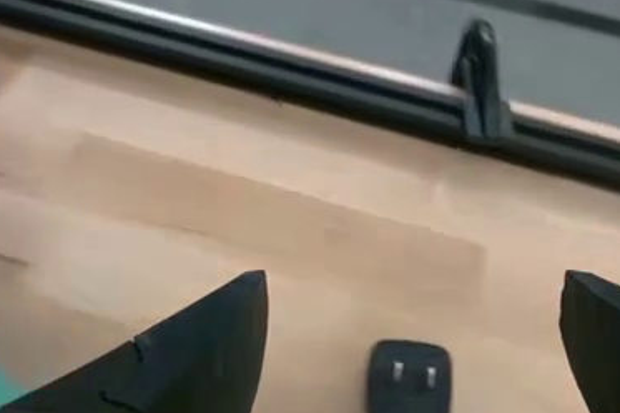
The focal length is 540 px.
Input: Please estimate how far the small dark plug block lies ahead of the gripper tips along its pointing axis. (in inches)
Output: 2.6
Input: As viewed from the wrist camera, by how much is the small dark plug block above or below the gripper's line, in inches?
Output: down by 2.9
